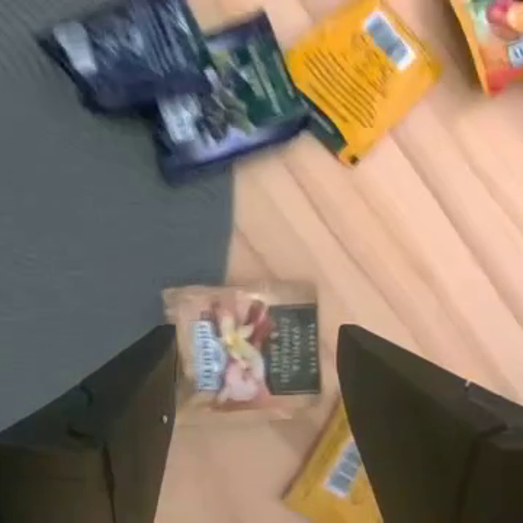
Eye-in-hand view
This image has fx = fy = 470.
what's the forward distance to the dark sachet located at (130, 50) from the fingertips along the gripper's axis
A) 7.0 cm B) 13.4 cm C) 3.7 cm D) 1.9 cm

B) 13.4 cm

Is the dark sachet located at (130, 50) sitting left or right of the fingertips?
A) left B) right

A) left

